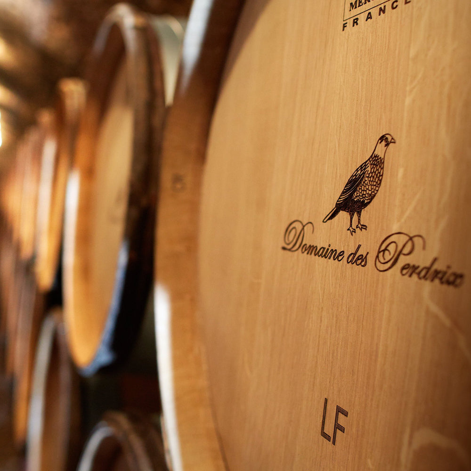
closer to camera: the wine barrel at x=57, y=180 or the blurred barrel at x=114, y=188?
The blurred barrel
